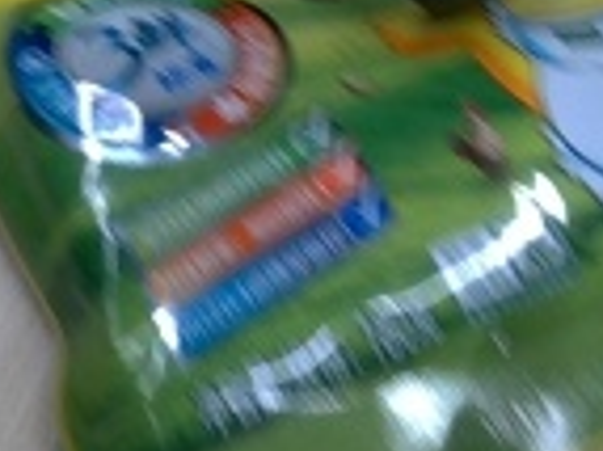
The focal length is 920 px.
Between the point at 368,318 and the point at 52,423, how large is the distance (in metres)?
0.047

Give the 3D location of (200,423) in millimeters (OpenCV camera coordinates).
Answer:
(-13, 24, 111)

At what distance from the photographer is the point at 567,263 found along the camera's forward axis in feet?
0.418

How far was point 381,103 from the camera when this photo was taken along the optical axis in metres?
0.134

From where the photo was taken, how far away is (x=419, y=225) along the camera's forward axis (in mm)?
125

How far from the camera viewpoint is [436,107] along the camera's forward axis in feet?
0.443

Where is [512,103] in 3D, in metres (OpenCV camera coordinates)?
(0.030, -0.018, 0.138)

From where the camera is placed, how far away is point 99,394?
114mm

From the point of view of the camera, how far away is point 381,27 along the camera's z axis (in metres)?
0.143

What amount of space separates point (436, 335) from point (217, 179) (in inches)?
1.40

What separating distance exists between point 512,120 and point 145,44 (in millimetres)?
54

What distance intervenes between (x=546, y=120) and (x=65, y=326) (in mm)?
75

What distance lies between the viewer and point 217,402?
112 millimetres

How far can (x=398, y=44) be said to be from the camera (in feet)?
0.463

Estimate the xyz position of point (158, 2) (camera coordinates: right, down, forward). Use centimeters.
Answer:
(-2.3, -3.5, 14.2)

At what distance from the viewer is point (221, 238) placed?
0.121 meters

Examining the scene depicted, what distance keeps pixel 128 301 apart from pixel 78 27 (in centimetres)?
4.5
